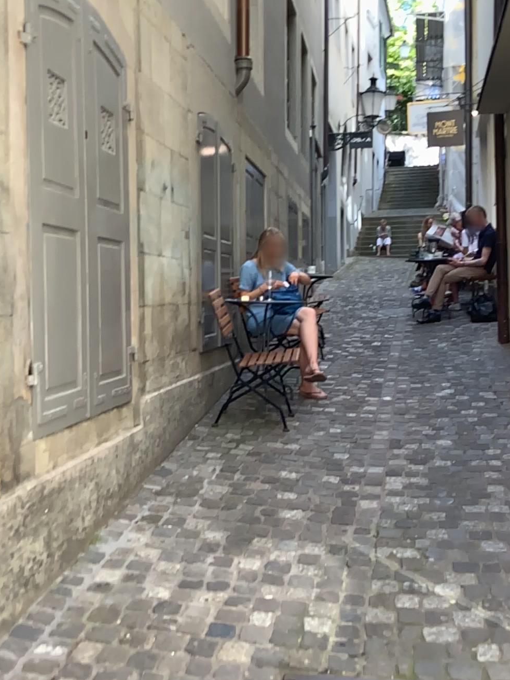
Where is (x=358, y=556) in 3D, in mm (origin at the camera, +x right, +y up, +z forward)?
(407, -856, 3310)

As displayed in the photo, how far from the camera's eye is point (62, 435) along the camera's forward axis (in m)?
3.15

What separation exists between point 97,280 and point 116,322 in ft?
1.04

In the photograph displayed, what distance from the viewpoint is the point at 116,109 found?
3727mm

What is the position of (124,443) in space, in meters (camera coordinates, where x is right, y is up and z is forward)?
(-0.60, -0.48, 3.81)

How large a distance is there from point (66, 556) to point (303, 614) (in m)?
0.95

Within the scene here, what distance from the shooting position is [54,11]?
10.1 feet

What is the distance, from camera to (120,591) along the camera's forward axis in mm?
2971

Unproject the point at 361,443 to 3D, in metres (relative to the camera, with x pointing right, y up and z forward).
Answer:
(0.62, -0.60, 4.86)

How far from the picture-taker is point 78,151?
129 inches

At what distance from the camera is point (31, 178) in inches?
113

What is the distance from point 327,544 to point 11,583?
1.31m

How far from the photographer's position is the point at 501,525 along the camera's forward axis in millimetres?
3554

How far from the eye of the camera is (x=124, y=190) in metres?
3.82

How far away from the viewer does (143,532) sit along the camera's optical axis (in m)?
3.50
